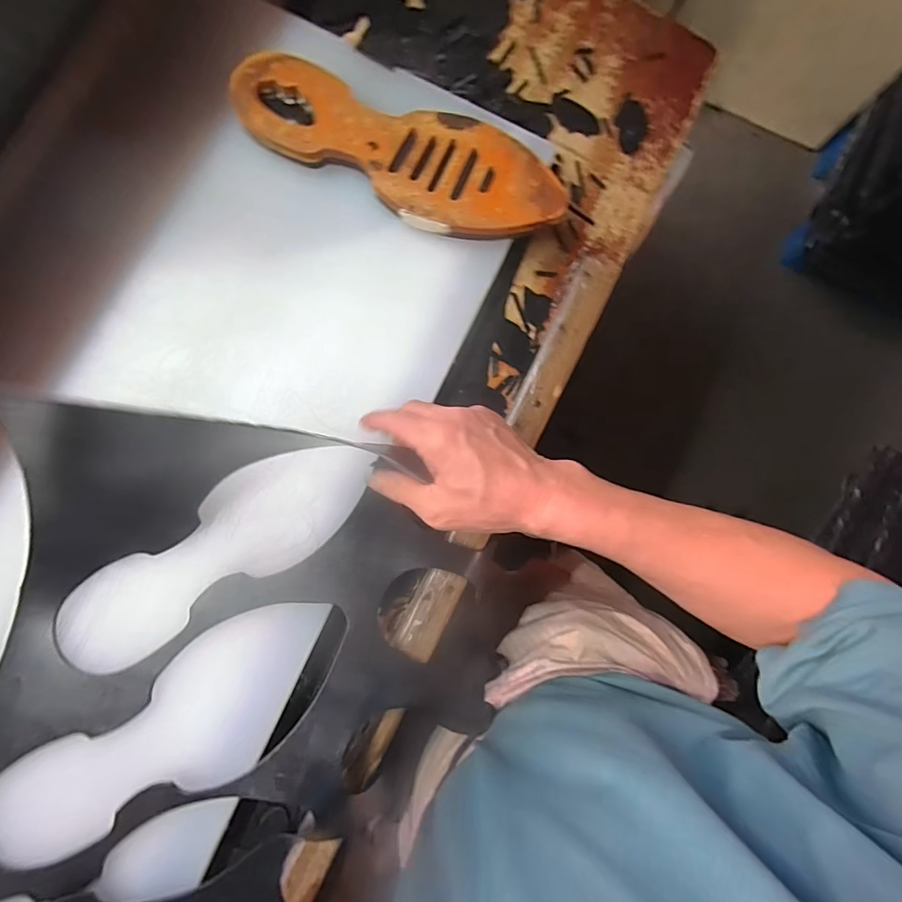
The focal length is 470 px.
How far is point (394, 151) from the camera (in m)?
0.40
